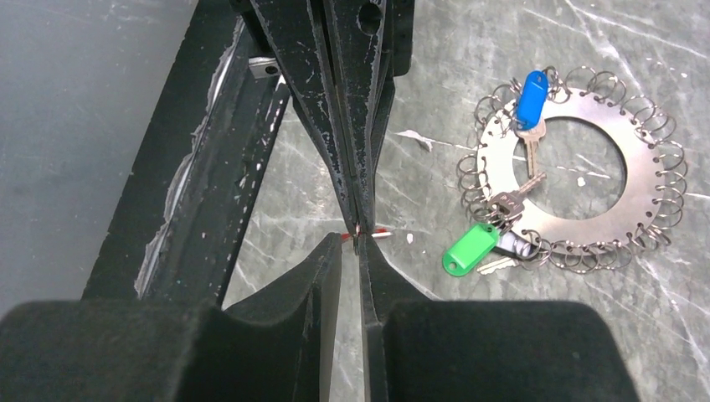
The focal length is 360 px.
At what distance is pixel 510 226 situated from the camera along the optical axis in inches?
10.85

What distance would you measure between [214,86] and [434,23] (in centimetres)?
21.0

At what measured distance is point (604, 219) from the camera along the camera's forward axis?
0.271m

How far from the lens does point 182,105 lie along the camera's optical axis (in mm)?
332

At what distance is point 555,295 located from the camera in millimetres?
270

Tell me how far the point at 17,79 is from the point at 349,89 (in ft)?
1.387

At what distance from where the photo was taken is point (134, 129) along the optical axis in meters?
0.333

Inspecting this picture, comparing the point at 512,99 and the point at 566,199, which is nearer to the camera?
the point at 566,199

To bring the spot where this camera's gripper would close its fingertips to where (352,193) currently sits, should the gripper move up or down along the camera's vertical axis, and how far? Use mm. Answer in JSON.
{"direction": "up", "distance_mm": 21}

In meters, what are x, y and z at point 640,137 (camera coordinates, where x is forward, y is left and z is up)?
(0.285, -0.221, 0.049)

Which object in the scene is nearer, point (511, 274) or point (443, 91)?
point (511, 274)

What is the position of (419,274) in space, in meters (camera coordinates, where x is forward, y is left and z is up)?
(0.283, -0.045, -0.058)

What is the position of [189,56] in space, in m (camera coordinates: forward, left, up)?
(0.344, 0.164, 0.136)

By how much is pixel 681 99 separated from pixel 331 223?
0.996 feet

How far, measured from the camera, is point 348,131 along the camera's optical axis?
0.132 m

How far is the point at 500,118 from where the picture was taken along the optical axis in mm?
300

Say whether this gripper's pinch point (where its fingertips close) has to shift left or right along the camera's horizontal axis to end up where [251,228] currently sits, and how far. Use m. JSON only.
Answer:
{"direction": "left", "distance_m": 0.087}

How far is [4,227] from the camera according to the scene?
32.5 cm

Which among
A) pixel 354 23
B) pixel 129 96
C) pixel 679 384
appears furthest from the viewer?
pixel 129 96

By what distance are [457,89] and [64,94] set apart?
0.375m

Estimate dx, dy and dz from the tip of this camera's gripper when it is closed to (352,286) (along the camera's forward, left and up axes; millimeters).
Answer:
(137, 1, -49)

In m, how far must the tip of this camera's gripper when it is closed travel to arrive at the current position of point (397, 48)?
0.090

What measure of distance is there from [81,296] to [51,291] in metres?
0.029

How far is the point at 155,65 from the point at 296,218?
0.209 metres

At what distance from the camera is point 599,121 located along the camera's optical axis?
291mm

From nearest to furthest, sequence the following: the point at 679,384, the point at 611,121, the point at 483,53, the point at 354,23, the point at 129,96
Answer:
the point at 354,23 < the point at 679,384 < the point at 611,121 < the point at 483,53 < the point at 129,96
